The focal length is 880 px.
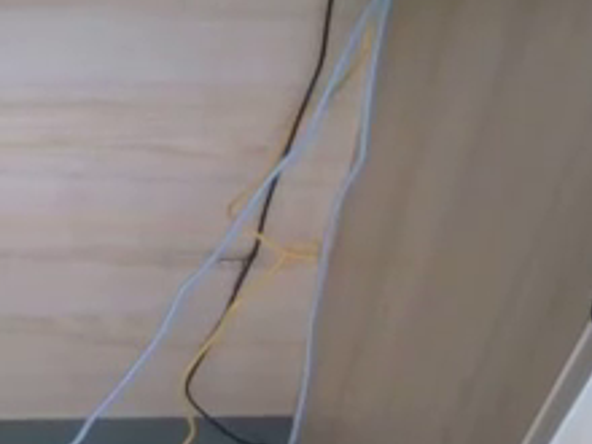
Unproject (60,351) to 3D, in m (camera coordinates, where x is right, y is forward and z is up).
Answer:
(-0.281, 1.054, -0.157)

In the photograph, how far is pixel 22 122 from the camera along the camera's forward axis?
0.860m

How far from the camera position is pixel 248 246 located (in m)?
0.990

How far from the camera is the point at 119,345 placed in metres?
1.065

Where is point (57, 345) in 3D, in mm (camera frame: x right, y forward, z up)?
(-283, 1051, -150)

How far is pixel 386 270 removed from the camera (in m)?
0.817

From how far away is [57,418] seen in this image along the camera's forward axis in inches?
44.32

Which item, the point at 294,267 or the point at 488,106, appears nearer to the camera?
the point at 488,106

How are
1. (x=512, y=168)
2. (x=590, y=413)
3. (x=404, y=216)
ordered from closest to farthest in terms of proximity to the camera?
1. (x=590, y=413)
2. (x=512, y=168)
3. (x=404, y=216)

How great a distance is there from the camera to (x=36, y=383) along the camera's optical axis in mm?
1087

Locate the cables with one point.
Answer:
[189, 442]

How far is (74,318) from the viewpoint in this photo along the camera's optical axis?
1025 mm

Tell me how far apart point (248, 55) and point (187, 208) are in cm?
18.5

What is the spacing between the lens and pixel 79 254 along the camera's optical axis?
0.969m

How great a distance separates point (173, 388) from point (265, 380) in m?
0.116

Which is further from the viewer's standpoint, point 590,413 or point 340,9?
point 340,9

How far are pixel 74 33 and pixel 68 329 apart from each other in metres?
0.376

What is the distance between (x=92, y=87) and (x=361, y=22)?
25.2 cm
